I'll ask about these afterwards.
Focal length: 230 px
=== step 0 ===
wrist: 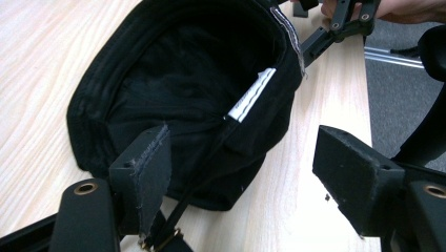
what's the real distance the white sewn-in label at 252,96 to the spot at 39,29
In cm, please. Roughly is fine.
about 35 cm
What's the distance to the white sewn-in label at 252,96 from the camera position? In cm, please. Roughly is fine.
about 13 cm
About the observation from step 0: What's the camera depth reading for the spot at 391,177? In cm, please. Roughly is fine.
about 7 cm
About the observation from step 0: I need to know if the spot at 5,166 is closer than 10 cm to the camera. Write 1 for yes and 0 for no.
0
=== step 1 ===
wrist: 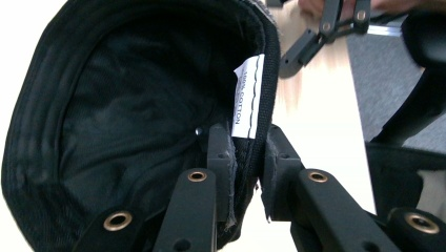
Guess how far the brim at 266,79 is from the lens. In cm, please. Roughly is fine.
about 9 cm
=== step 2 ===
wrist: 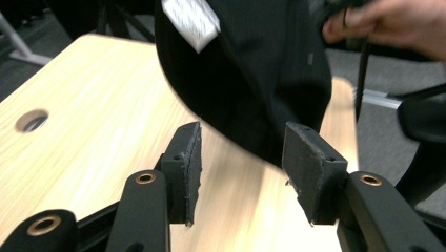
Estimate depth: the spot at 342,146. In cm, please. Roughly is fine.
about 35 cm
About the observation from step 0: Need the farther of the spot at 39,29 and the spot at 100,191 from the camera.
the spot at 39,29
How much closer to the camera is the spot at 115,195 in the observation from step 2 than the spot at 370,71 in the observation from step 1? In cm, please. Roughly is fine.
77 cm
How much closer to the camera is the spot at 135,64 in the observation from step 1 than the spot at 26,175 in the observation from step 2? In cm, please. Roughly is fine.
13 cm
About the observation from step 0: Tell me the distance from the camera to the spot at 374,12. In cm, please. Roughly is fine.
about 19 cm
